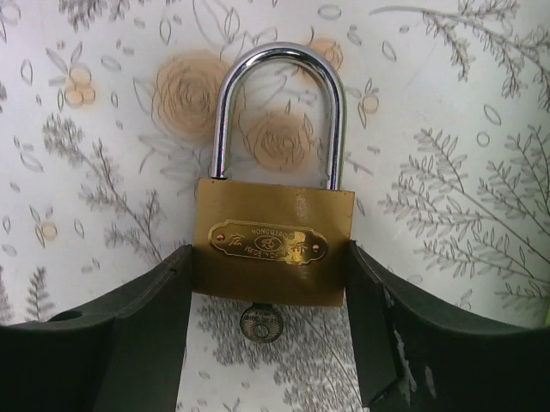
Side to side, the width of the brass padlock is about 5.6cm.
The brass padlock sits 13.8cm from the camera.
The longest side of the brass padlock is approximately 11.1cm.
